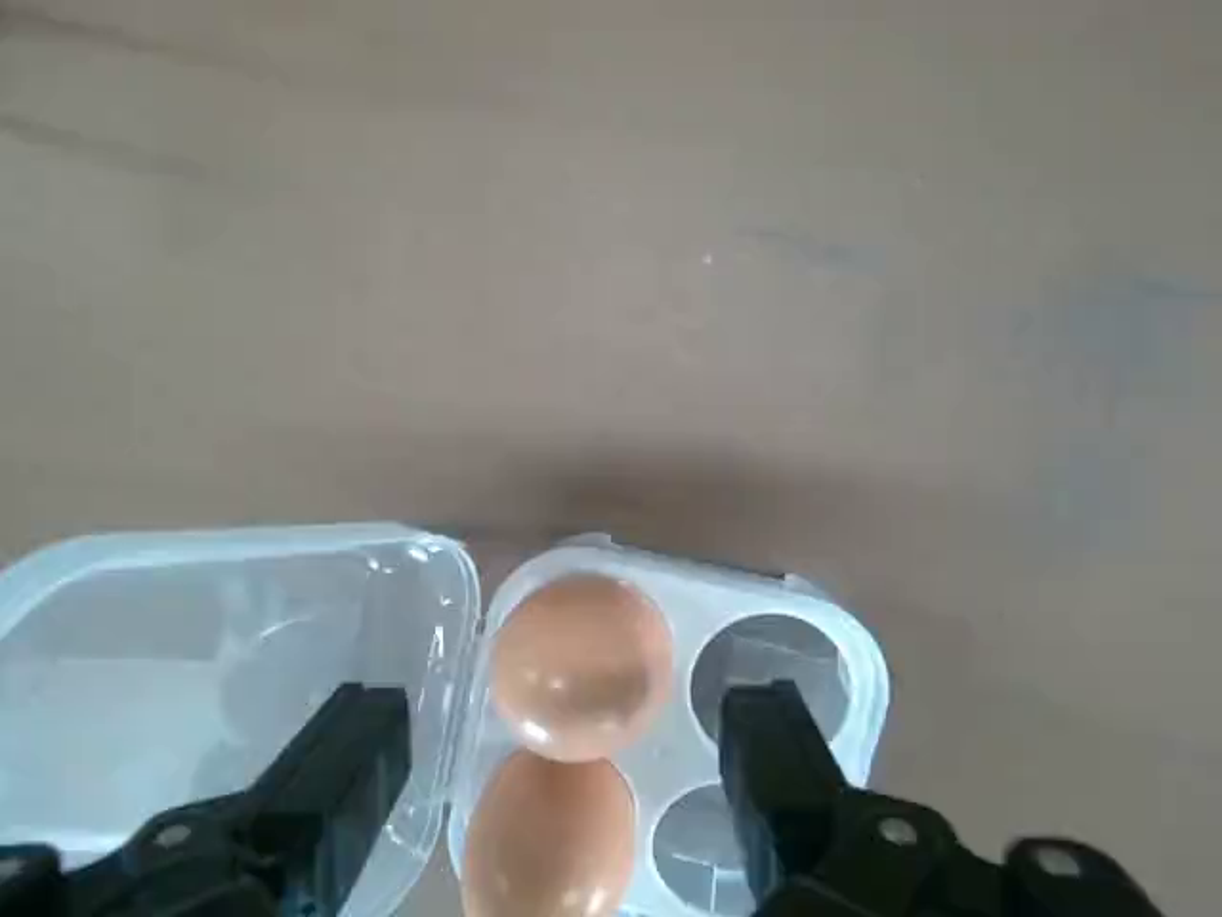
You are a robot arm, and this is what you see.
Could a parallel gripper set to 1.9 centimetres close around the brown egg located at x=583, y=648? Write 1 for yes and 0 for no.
0
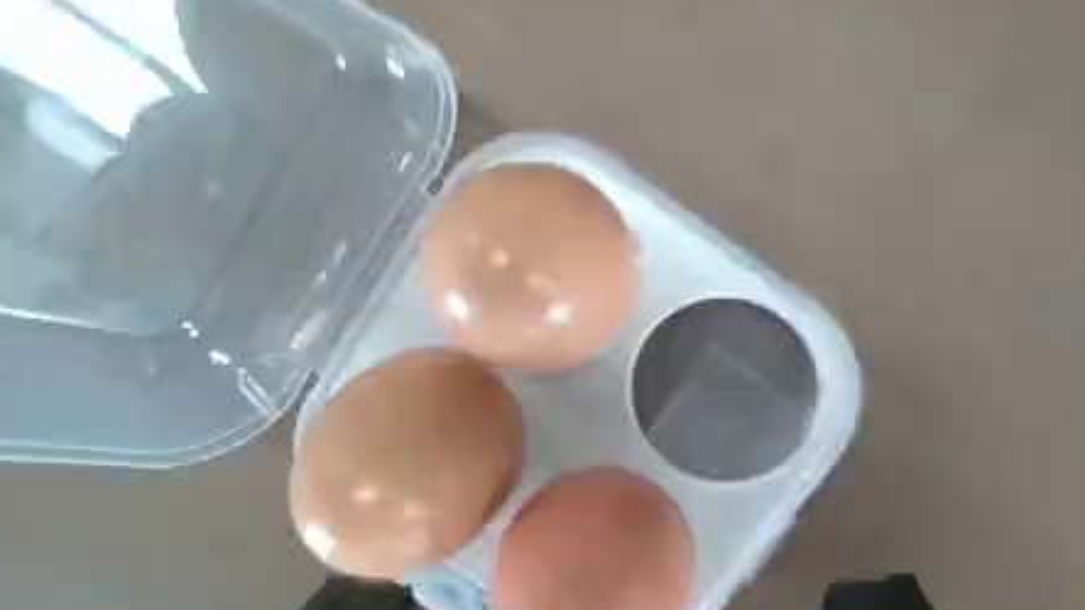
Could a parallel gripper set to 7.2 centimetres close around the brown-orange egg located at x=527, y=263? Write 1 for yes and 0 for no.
1
